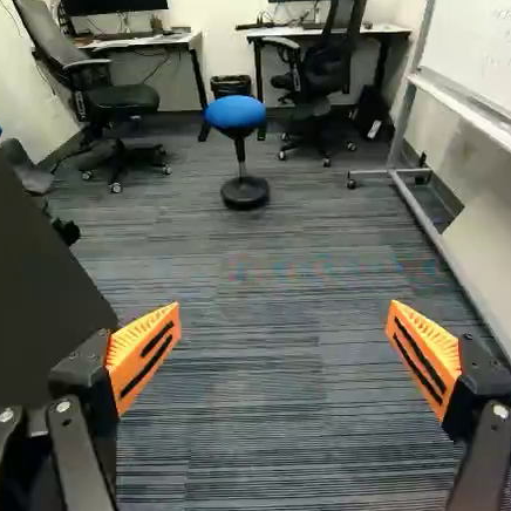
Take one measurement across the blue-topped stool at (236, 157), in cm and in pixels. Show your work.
Physical size ≈ 61.6 cm
Opposite edges: (234, 95), (239, 209)
Size in pixels = √((239 - 234)² + (209 - 95)²) = 114 px
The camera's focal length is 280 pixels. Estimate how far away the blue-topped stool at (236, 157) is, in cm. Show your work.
Distance from the camera = focal length · physical size / size in pixels = 280 · 61.6 / 114 = 151.3 cm
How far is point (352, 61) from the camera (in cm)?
257.2
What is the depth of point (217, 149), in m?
2.434
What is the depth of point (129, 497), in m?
0.785
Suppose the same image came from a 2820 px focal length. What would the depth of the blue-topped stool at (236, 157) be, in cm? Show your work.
Distance from the camera = focal length · physical size / size in pixels = 2820 · 61.6 / 114 = 1523.8 cm
